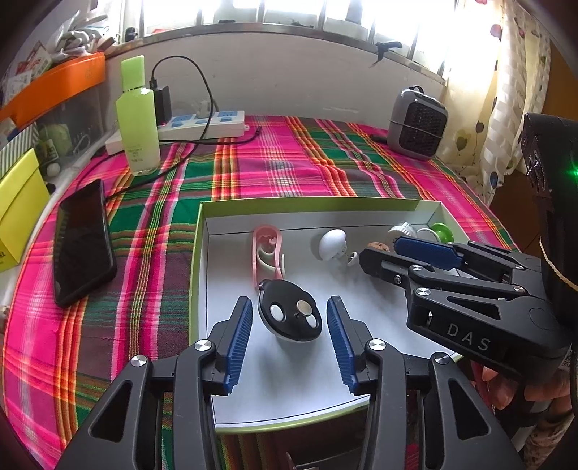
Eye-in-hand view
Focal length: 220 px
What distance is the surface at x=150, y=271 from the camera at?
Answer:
0.151 metres.
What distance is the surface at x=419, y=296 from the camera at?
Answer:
0.079 metres.
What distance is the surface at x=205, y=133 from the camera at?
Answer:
0.300 metres.
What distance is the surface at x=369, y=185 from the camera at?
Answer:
0.264 metres.
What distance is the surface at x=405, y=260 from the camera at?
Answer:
0.120 metres.
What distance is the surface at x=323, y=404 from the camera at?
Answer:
0.106 metres.
